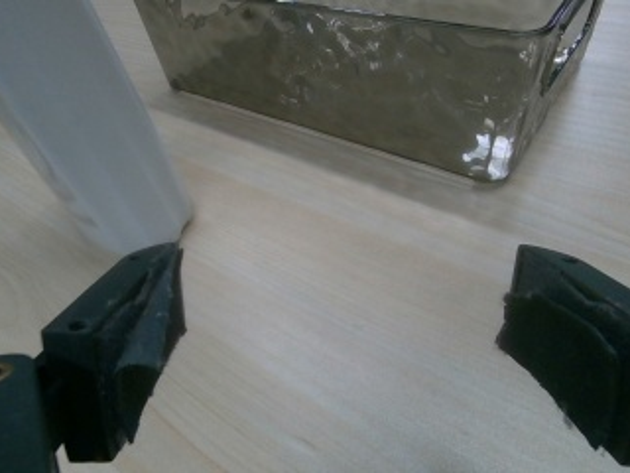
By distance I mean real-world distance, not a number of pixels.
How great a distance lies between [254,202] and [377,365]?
4.37 inches

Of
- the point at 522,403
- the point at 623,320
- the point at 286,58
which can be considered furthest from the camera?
the point at 286,58

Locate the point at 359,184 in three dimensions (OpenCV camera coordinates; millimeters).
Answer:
(23, -27, 227)

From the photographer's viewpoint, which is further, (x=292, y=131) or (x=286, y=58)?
(x=292, y=131)

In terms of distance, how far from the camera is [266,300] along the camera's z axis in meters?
0.187

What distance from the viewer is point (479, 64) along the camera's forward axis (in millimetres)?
173

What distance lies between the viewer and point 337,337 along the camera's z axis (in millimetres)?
170

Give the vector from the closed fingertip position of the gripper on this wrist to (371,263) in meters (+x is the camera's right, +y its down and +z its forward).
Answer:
(0.019, 0.005, 0.080)

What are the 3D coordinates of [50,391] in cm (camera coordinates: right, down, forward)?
(-3.9, 2.3, 6.1)

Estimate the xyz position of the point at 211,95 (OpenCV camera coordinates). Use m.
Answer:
(-0.073, -0.100, 0.301)

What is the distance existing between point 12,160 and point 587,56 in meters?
0.393

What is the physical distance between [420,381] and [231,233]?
0.377 feet

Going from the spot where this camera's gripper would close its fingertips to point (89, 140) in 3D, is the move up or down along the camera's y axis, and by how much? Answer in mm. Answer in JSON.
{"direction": "up", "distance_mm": 44}

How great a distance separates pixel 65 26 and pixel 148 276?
112 millimetres

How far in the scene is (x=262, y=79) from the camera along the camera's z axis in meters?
0.256

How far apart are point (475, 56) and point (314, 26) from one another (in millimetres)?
79

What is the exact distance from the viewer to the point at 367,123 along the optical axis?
233 millimetres

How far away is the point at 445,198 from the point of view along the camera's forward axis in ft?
0.693

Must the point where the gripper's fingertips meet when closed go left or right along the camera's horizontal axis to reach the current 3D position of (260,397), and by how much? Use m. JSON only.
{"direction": "left", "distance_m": 0.026}

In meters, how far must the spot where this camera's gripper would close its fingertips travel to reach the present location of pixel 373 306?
0.071

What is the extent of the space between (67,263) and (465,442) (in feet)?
0.667

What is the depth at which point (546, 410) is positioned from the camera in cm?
14.2

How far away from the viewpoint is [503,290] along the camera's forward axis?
173 millimetres

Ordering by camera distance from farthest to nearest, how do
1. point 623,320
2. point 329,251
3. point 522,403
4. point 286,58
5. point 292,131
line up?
1. point 292,131
2. point 286,58
3. point 329,251
4. point 522,403
5. point 623,320

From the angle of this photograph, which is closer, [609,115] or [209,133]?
[609,115]

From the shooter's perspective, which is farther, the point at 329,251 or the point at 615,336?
the point at 329,251

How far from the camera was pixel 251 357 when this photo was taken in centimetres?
17.0
